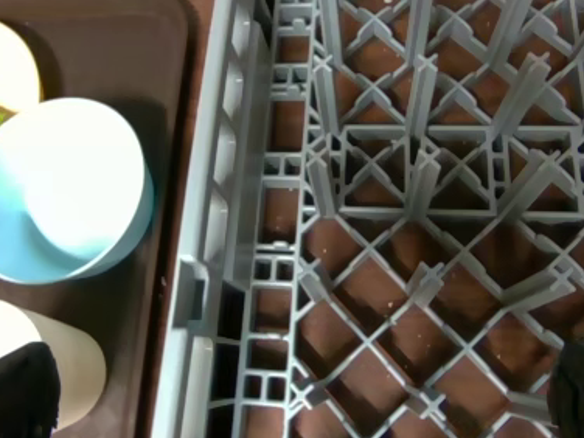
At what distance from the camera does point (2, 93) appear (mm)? 383mm
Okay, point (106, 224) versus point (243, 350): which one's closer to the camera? point (243, 350)
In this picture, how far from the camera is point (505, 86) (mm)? 327mm
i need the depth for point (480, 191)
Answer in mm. 301mm
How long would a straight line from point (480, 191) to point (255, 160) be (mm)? 138mm
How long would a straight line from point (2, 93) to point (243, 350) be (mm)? 274mm
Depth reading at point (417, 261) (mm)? 306mm
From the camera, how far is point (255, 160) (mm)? 312mm
